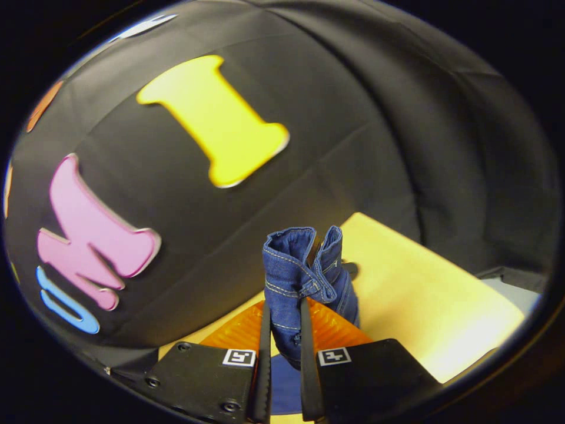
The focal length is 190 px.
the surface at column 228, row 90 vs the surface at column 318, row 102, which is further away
The surface at column 318, row 102
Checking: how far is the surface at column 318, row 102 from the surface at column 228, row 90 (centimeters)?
21.3 cm
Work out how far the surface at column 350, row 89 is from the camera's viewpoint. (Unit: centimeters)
39.5 cm
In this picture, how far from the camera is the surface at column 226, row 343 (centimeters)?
6.7 cm
